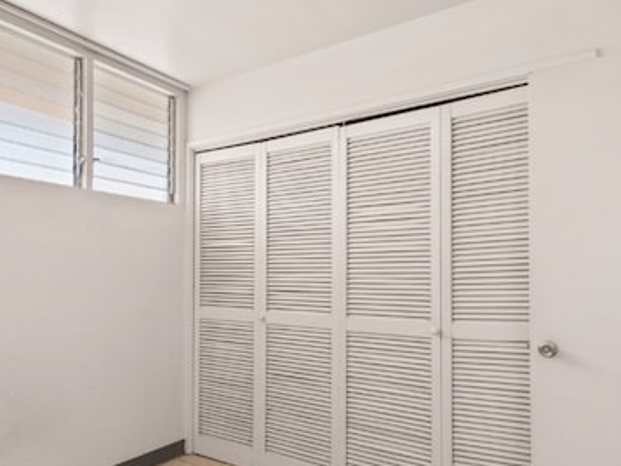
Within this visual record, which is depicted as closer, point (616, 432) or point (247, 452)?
point (616, 432)

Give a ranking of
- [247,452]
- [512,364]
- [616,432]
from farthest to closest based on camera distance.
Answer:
[247,452]
[512,364]
[616,432]

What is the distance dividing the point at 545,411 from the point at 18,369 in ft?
8.16

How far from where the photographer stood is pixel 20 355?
224 centimetres

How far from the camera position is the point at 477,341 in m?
2.52

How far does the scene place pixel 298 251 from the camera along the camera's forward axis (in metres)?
3.04

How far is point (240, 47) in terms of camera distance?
2980mm

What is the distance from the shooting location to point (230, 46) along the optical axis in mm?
2950

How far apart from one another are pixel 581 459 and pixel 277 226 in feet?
6.34

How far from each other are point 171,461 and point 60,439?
3.02 ft

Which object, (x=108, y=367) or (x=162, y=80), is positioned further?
(x=162, y=80)

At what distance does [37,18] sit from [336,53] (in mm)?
1667

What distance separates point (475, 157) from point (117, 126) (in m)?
2.12

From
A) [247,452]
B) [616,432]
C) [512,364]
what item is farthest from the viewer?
[247,452]

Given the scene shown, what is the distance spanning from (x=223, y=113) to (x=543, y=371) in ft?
7.95

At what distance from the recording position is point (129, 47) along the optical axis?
9.47ft

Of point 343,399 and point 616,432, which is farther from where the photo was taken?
point 343,399

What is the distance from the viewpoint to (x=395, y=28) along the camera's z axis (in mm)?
2855

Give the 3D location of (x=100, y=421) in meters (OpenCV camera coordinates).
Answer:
(-1.26, 1.13, 2.63)

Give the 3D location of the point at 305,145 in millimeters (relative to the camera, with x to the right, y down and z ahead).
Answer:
(-61, -527, 3089)

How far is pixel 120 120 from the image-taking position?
3084 millimetres

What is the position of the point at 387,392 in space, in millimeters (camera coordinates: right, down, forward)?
(404, 889, 2708)

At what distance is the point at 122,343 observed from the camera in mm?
2830
